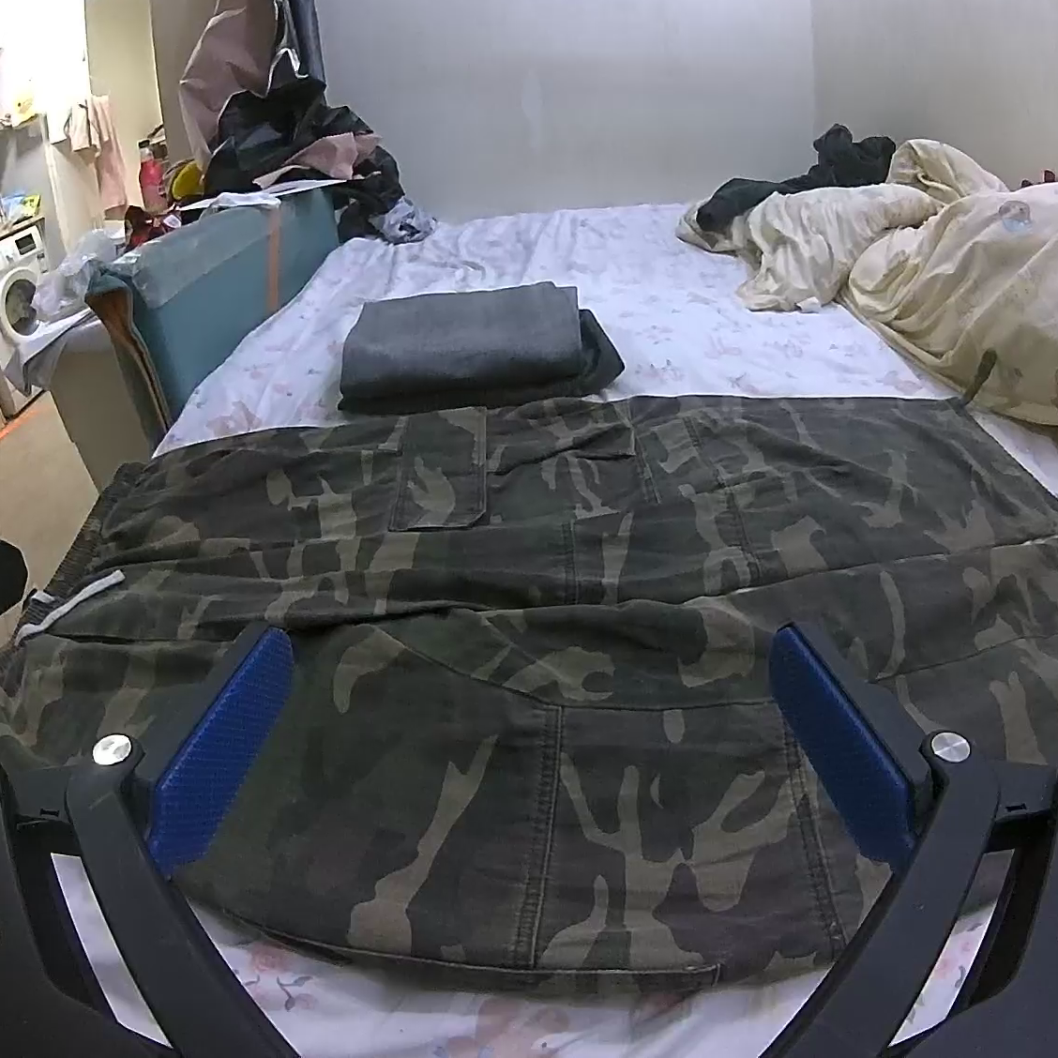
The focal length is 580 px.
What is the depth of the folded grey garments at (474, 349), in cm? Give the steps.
True span ≈ 29.4 cm
Opposite edges: (342, 362), (608, 336)
Apparent span = √((608 − 342)² + (362 − 336)²) = 267 px
Depth = focal length × true span / apparent span = 580 × 29.4 / 267 = 63.9 cm
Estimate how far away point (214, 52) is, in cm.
99.2
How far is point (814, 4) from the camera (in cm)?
121.5
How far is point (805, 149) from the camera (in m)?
1.53
